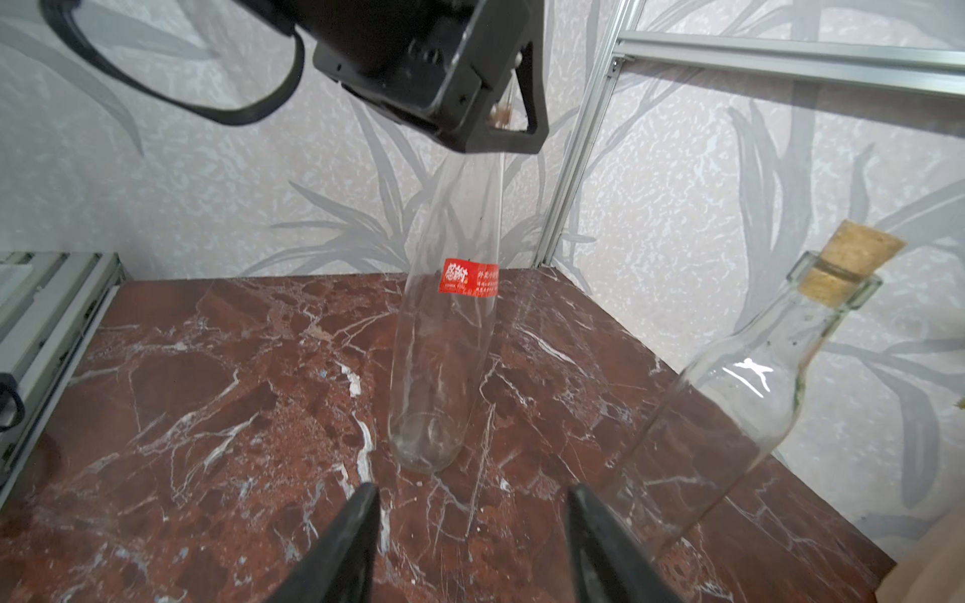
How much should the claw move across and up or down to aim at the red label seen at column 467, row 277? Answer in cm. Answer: Shift 0.4 cm to the left and 0.8 cm up.
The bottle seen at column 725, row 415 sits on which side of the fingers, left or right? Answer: The bottle seen at column 725, row 415? right.
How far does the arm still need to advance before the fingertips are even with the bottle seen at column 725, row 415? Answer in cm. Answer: I'd say 8.2 cm.
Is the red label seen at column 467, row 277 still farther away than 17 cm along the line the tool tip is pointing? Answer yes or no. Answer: no
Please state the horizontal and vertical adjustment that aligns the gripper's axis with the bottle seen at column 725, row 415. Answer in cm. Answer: To center the bottle seen at column 725, row 415 on the tool axis, the gripper moves 14.1 cm to the right and 4.9 cm down.
